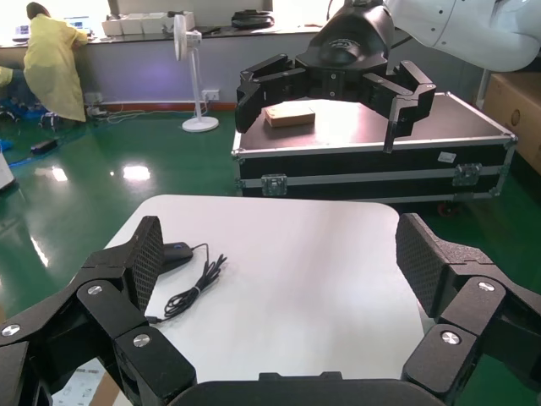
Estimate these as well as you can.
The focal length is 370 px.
### Is it the spot at [5, 181] or the spot at [23, 247] that's farther from the camera? Tell me briefly.
Farther: the spot at [5, 181]

### Estimate how far from the lens the spot at [386, 348] is. Tell me briefly.
0.50 metres from the camera.

### Could you figure out which of the spot at [73, 180] and the mouse @ [176, 252] is farther away? Tell me briefly.
the spot at [73, 180]

### what's the real distance the mouse @ [176, 252] to the spot at [122, 185]
Tell me briefly.
That's roughly 2.15 metres.

### Is the spot at [427, 146] at less than 4 metres from the camera?
yes

### How far from the camera would you say the spot at [122, 185] is? Tell me briefly.
I'd estimate 2.62 metres.

